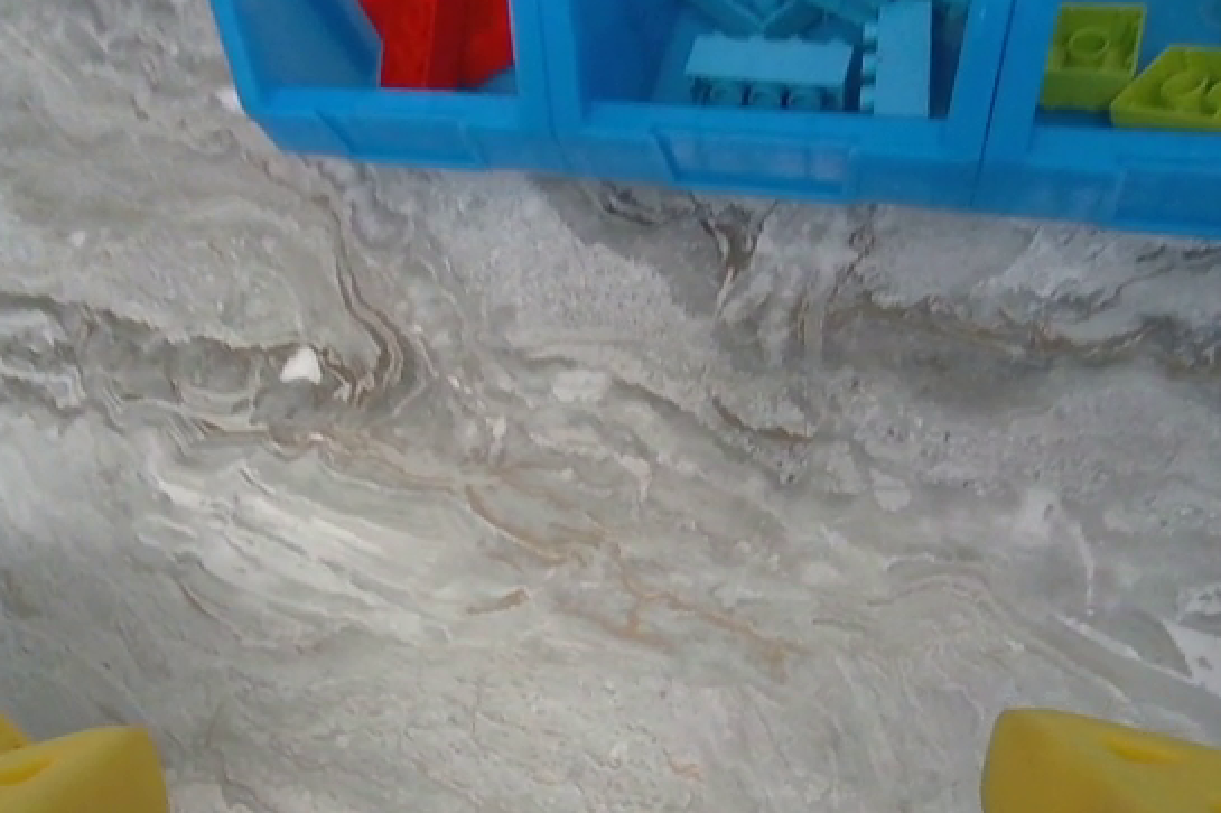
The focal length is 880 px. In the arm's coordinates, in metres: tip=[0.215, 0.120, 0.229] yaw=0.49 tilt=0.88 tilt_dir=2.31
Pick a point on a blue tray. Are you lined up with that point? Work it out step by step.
Blue tray: at (1065, 164)
Going straight down, the gripper lands at: (764, 782)
Offset right in the image ≈ 0.118 m
Offset up in the image ≈ 0.177 m
Image right, in the arm's axes = (cos(yaw), sin(yaw)) = (cos(0.49), sin(0.49)) = (0.882, 0.471)
Image up, in the arm's axes = (-sin(yaw), cos(yaw)) = (-0.471, 0.882)
Move = offset right × image right + offset up × image up = 0.118 × (0.882, 0.471) + 0.177 × (-0.471, 0.882) = (0.021, 0.212) m
Target = tip + move = (0.215, 0.120) + (0.021, 0.212) = (0.236, 0.332) m
Length of the move = √(0.021² + 0.212²) = 0.213 m
Lined up (within 0.02 m)? 0.213 ≥ 0.02, so no
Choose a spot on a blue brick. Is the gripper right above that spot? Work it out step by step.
Blue brick: at (897, 68)
Going straight down, the gripper lands at: (764, 782)
Offset right in the image ≈ 0.078 m
Offset up in the image ≈ 0.245 m
Image right, in the arm's axes = (cos(yaw), sin(yaw)) = (cos(0.49), sin(0.49)) = (0.882, 0.471)
Image up, in the arm's axes = (-sin(yaw), cos(yaw)) = (-0.471, 0.882)
Move = offset right × image right + offset up × image up = 0.078 × (0.882, 0.471) + 0.245 × (-0.471, 0.882) = (-0.047, 0.253) m
Target = tip + move = (0.215, 0.120) + (-0.047, 0.253) = (0.168, 0.373) m
Length of the move = √((-0.047)² + 0.253²) = 0.257 m
Lined up (within 0.02 m)? 0.257 ≥ 0.02, so no
